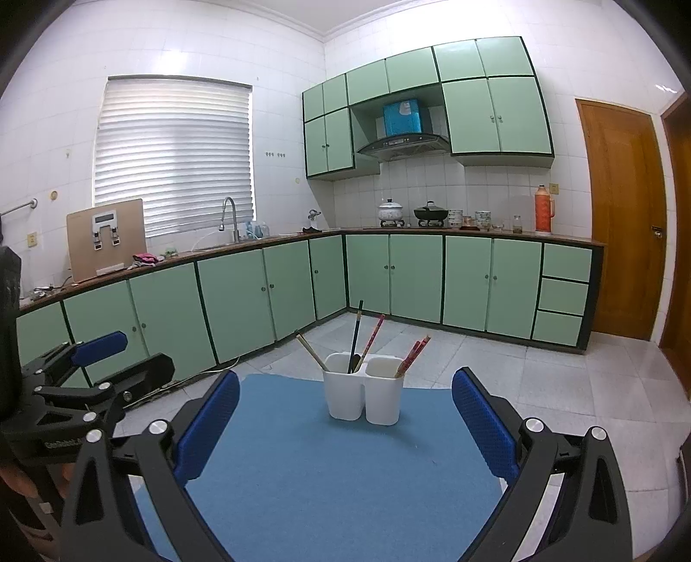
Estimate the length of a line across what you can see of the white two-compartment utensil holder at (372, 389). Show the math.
Physical span ≈ 14.0 cm
Edges: (324, 384), (401, 392)
Span in the image = sqrt((401 - 324)^2 + (392 - 384)^2) = 77 px
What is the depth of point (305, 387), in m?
0.608
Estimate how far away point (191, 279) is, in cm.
136.4
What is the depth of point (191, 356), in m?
1.400
